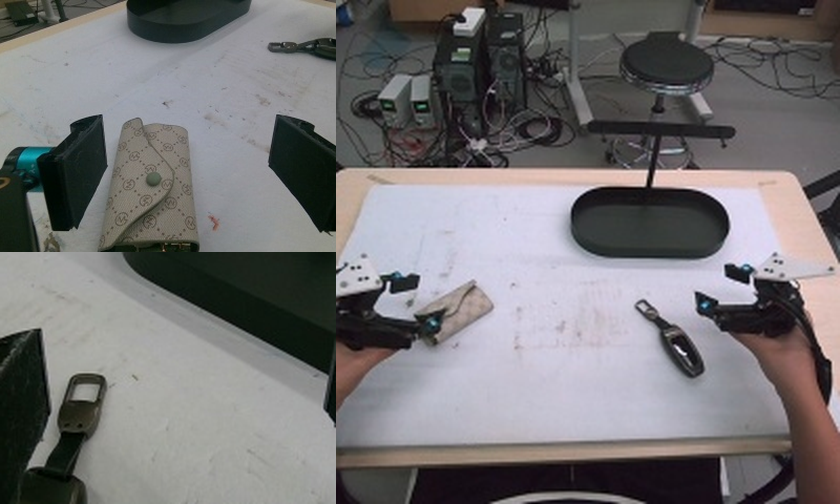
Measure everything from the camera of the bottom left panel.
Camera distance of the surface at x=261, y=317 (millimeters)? 238 mm
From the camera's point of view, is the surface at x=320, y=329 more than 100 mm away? Yep
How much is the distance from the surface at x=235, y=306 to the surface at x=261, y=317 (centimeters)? 2.0 cm
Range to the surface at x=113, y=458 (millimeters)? 190 mm
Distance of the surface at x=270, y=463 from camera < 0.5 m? Yep
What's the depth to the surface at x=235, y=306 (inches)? 9.8 in
